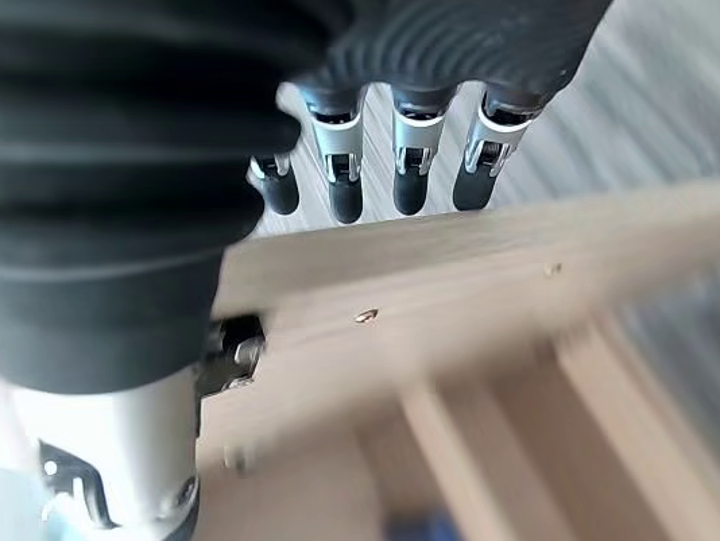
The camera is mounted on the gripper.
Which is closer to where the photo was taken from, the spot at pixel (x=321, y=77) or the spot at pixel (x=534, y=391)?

I'd say the spot at pixel (x=321, y=77).

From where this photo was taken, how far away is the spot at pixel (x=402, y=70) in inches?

Looks like 3.3 inches.

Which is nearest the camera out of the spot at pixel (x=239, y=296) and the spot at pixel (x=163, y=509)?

Should be the spot at pixel (x=163, y=509).

